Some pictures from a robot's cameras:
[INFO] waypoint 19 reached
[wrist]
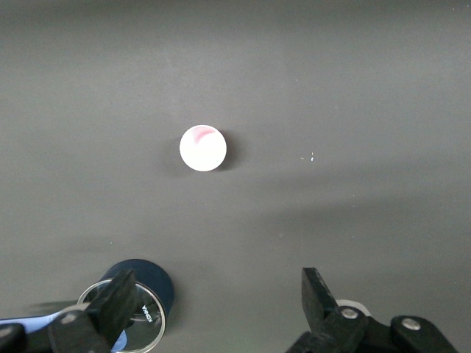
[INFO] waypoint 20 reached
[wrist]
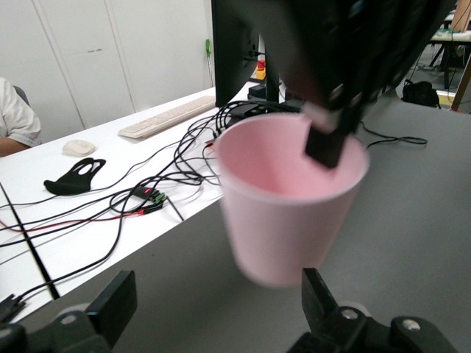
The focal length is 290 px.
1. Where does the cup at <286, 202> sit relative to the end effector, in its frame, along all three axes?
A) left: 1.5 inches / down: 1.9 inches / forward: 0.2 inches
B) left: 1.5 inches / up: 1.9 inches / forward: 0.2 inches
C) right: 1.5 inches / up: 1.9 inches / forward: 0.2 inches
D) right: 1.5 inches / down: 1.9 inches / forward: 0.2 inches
C
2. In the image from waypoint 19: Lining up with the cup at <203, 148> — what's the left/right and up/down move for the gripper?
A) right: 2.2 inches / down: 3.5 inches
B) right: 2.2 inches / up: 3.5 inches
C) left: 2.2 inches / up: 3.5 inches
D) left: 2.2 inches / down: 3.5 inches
C
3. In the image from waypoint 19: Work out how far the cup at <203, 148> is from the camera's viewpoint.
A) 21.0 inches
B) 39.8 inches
A
